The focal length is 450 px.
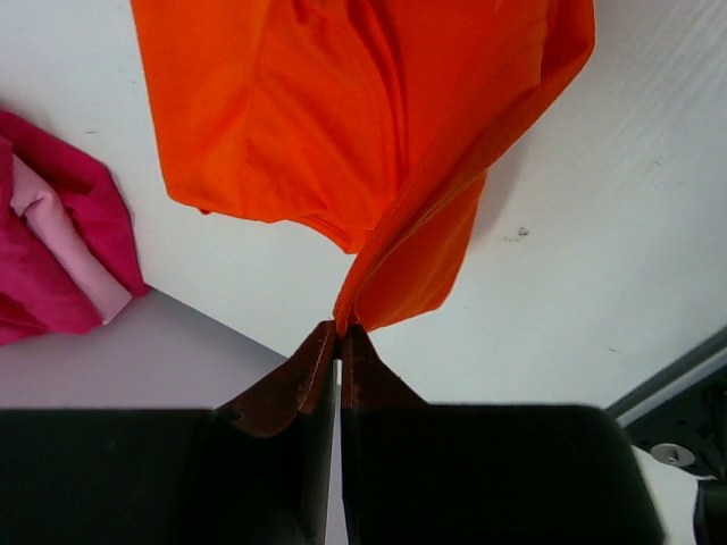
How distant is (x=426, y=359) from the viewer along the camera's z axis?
0.416m

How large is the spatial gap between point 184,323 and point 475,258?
1.247ft

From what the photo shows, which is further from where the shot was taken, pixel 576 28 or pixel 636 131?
pixel 636 131

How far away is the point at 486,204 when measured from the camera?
0.289m

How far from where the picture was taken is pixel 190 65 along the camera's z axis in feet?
0.986

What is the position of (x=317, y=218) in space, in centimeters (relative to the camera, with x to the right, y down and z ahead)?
(-3.2, -4.7, 34.0)

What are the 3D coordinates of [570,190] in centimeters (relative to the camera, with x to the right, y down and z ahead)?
(12.5, -5.3, 26.1)

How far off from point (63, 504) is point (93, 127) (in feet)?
1.481

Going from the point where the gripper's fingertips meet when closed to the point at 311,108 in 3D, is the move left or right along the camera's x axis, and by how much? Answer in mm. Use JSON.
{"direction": "left", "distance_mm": 25}

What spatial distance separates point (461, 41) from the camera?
0.229m

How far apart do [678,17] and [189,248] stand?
1.370 feet

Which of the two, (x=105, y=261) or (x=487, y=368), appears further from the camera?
(x=105, y=261)

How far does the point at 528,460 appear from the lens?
3.2cm

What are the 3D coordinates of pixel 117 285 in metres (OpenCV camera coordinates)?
(-0.275, 0.007, 0.502)

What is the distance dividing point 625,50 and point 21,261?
49.3 cm

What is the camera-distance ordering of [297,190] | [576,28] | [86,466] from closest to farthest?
[86,466] < [576,28] < [297,190]

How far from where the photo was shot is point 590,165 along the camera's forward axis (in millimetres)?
248

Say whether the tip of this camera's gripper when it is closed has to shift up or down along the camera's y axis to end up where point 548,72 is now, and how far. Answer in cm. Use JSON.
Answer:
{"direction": "up", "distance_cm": 10.8}

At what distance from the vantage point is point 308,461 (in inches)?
2.21

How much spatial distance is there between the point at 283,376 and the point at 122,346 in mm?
488

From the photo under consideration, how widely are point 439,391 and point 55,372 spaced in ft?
1.330

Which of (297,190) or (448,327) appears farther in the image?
(448,327)

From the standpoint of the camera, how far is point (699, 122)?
215 mm

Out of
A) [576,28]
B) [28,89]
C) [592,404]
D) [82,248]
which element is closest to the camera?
[576,28]

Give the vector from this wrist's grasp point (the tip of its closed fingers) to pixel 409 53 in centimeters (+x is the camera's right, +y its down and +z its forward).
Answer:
(3.3, -14.1, 9.3)

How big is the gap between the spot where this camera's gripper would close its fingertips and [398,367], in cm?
30.4

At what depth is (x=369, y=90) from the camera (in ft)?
0.857
